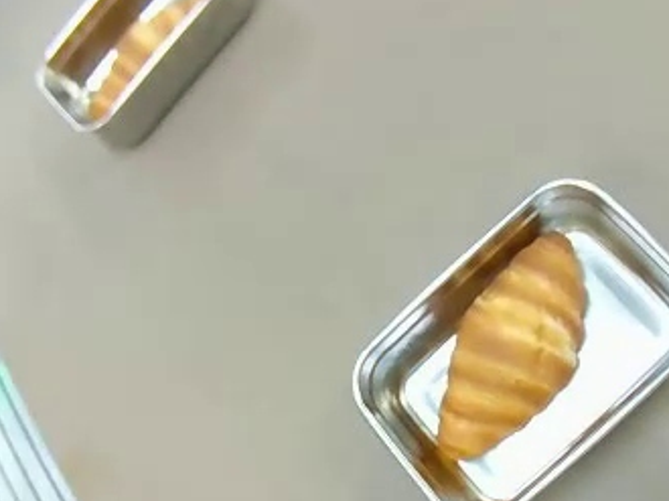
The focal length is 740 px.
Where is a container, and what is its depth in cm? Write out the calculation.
Pixel: (645, 319)
Opposite edges: (451, 268), (601, 436)
Size in the image = sqrt((601 - 451)^2 + (436 - 268)^2) = 225 px
Real size: about 13.6 cm
Distance from the camera = focal length * real size / size in the image = 740 * 13.6 / 225 = 44.7 cm
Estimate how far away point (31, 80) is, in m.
0.76
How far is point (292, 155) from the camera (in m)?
0.56
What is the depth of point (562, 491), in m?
0.42
